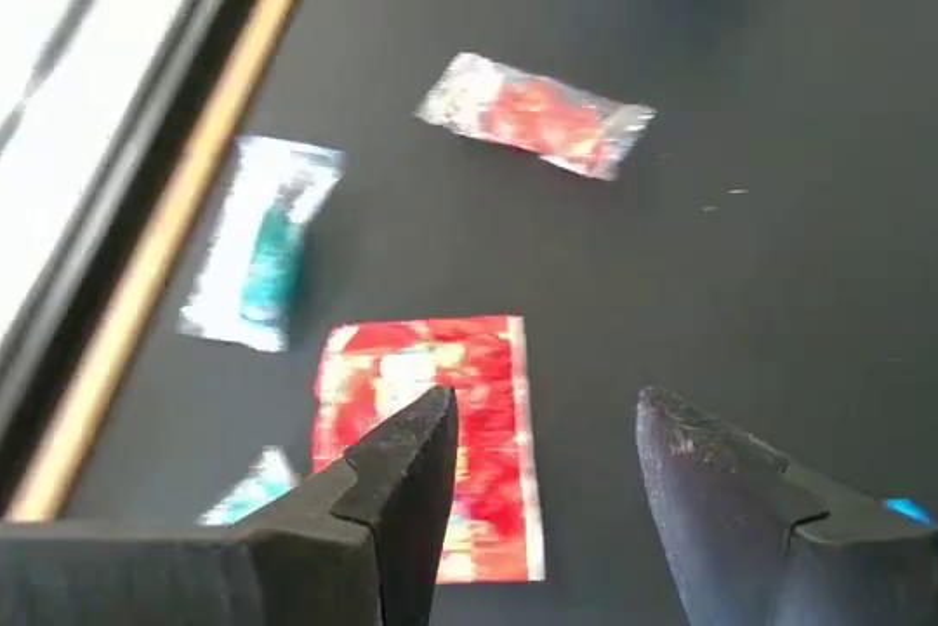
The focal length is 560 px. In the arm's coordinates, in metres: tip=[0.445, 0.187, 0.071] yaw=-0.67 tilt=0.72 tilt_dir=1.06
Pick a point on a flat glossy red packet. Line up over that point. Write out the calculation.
Flat glossy red packet: at (490, 433)
Where the gripper would land: (568, 460)
Error right in the image ≈ -0.025 m
Error up in the image ≈ 0.009 m
Image right, in the arm's axes = (cos(yaw), sin(yaw)) = (cos(-0.67), sin(-0.67)) = (0.784, -0.621)
Image up, in the arm's axes = (-sin(yaw), cos(yaw)) = (0.621, 0.784)
Move = error right · image right + error up · image up = -0.025 · (0.784, -0.621) + 0.009 · (0.621, 0.784) = (-0.014, 0.023) m
New position = tip + move = (0.445, 0.187) + (-0.014, 0.023) = (0.431, 0.210) m
Distance to move = √((-0.014)² + 0.023²) = 0.027 m
Lined up already (within 0.02 m)? 0.027 ≥ 0.02, so no
